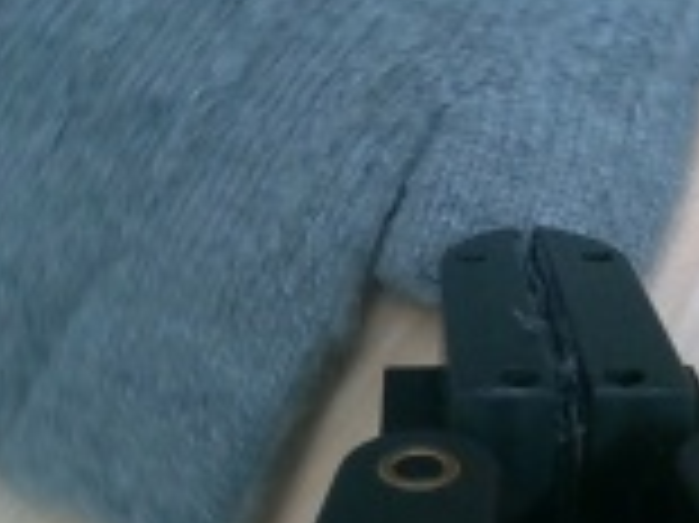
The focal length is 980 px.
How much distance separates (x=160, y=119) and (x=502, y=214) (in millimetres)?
39

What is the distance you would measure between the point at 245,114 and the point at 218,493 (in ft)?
0.135

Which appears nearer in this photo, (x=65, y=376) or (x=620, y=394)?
(x=620, y=394)

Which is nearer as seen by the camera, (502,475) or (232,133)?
(502,475)

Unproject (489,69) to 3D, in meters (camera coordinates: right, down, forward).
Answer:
(0.016, -0.022, 0.114)

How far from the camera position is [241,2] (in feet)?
0.373

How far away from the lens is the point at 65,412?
105 mm

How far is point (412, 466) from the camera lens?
0.077m

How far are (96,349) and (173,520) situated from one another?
0.020m

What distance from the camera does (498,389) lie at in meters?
0.080

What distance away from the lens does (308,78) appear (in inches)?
4.43

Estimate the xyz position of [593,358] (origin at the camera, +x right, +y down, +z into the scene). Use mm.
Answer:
(21, 8, 82)

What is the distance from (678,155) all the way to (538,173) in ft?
0.063

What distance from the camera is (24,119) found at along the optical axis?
0.361 ft

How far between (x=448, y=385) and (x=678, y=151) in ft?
0.161

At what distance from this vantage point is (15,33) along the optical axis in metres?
0.112

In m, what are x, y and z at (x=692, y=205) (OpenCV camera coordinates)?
(0.041, -0.007, 0.113)

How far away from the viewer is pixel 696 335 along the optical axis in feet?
0.362

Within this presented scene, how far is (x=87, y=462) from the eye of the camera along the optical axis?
10.5 cm
